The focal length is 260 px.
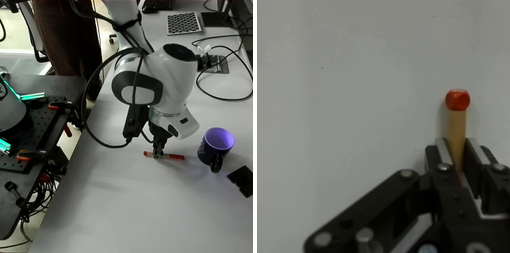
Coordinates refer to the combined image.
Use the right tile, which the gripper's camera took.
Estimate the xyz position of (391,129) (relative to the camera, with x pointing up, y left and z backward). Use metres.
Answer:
(-0.002, -0.006, -0.173)

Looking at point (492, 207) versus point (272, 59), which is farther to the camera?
point (272, 59)

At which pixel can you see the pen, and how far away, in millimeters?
(457,124), 156 millimeters

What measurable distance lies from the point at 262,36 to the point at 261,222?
14.2 cm

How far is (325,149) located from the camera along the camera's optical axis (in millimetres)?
186

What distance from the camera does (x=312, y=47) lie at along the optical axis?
0.554 feet

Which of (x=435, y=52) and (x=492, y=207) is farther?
(x=435, y=52)

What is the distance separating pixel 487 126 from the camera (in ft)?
0.53

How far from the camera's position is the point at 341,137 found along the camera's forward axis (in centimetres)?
18.2

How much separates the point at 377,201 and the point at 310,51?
0.11 m

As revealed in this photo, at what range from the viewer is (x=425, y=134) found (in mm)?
170

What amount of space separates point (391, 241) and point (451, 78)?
10.0cm

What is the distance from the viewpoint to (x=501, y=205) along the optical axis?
0.10m

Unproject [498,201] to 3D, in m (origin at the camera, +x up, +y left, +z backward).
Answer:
(-0.032, -0.049, -0.105)

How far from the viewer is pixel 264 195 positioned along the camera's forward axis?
20.6 centimetres

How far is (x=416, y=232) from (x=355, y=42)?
0.14 meters

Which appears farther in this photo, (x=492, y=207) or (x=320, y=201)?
(x=320, y=201)

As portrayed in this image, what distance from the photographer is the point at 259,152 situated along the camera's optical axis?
0.646 ft
